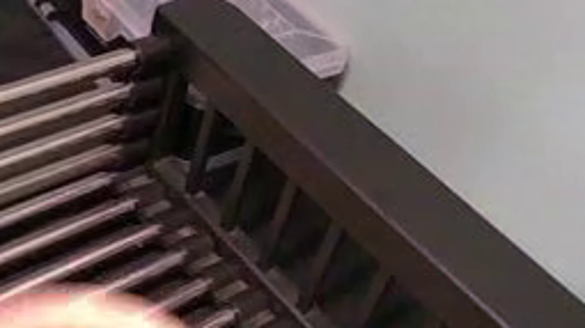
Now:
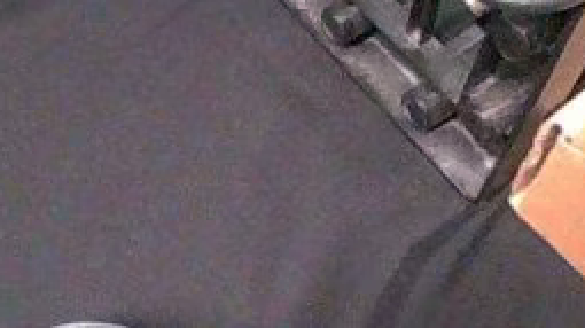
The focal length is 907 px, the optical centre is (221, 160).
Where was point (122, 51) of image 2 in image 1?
out of view
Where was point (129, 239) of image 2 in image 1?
out of view
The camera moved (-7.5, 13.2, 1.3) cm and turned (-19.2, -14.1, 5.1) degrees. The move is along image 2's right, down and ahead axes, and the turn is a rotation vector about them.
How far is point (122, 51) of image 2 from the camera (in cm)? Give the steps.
Match in image 1: out of view, so can't triangulate
Depth by eye ≈ 24.6 cm
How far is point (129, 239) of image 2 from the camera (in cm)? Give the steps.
Match in image 1: out of view, so can't triangulate
Depth by eye ≈ 21.9 cm
